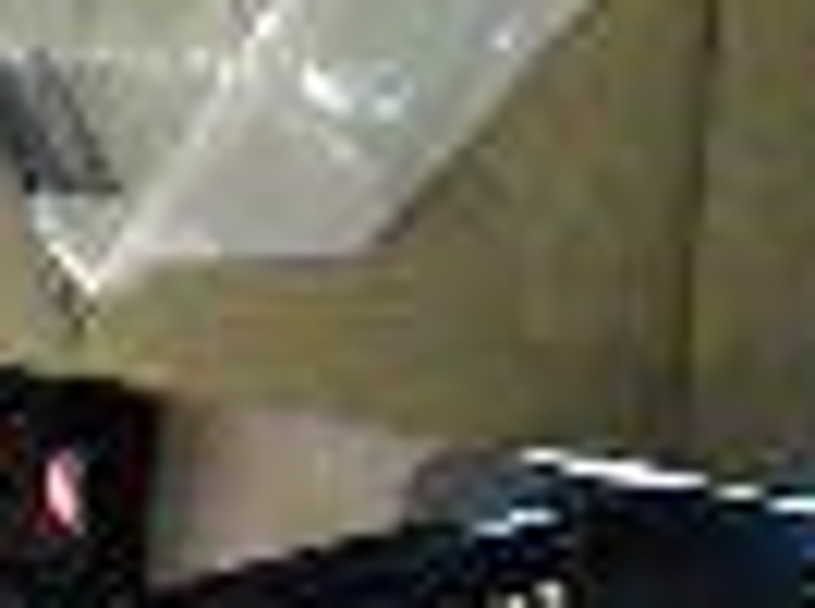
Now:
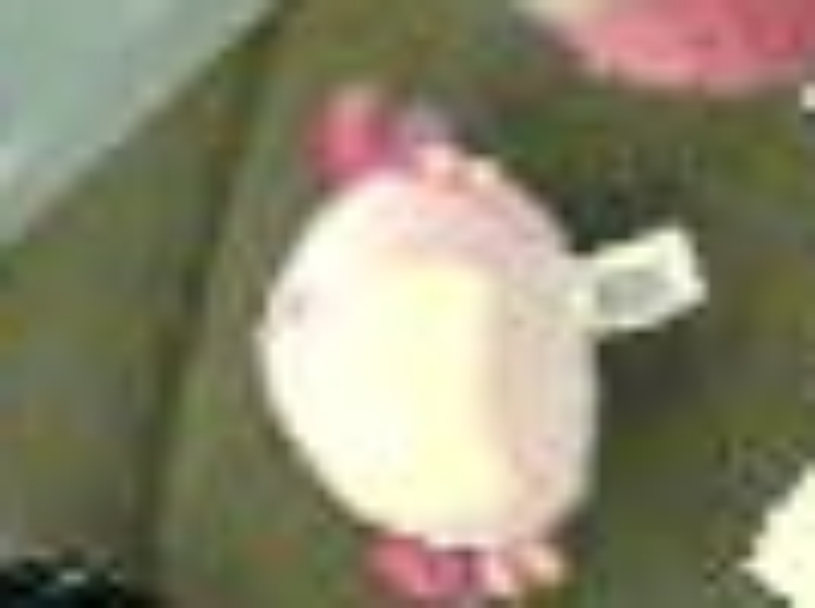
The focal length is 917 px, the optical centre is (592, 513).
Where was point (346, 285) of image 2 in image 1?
out of view
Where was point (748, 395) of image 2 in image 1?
out of view
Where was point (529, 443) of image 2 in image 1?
out of view
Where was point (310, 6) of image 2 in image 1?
out of view
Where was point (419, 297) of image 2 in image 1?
out of view
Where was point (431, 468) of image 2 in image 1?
out of view
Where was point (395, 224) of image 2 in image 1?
out of view
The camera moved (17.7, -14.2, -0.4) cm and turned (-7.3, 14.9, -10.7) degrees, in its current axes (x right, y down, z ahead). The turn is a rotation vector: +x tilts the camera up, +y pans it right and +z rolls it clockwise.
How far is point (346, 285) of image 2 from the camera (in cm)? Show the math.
Same point in image 1: out of view, so can't triangulate
Depth ≈ 27.1 cm
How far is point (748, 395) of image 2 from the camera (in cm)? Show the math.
Same point in image 1: out of view, so can't triangulate
Depth ≈ 33.4 cm
